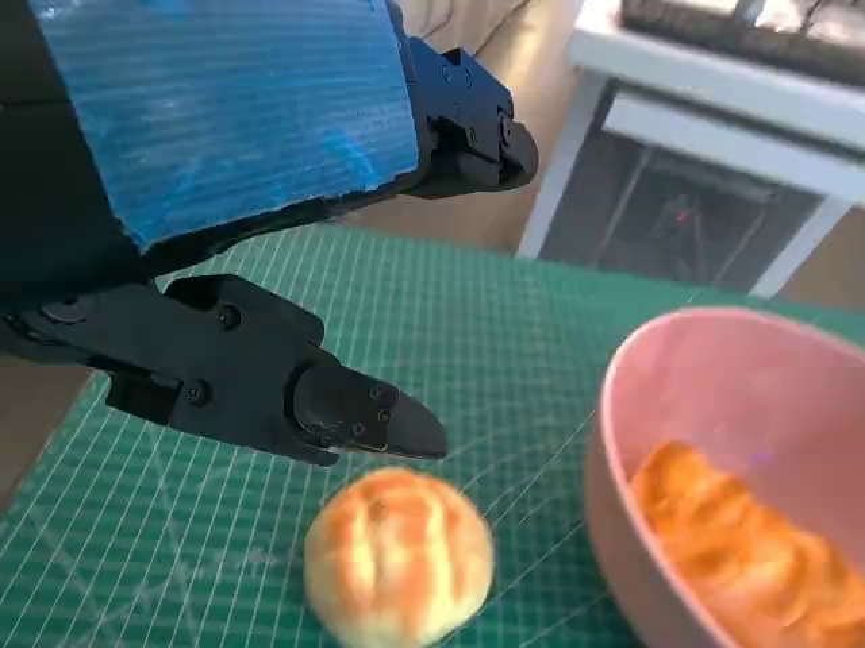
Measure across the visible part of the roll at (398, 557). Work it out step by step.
Physical span ≈ 7.9 cm
Opposite edges: (304, 557), (493, 557)
Span in the image = 493 - 304 = 189 px
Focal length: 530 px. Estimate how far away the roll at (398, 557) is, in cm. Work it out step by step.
Distance from the camera = focal length * physical span / span in the image = 530 * 7.9 / 189 = 22.2 cm
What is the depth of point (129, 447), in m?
0.263
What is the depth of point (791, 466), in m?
0.296
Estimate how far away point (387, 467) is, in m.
0.281
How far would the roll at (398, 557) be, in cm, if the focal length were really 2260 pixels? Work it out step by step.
Distance from the camera = focal length * physical span / span in the image = 2260 * 7.9 / 189 = 94.5 cm
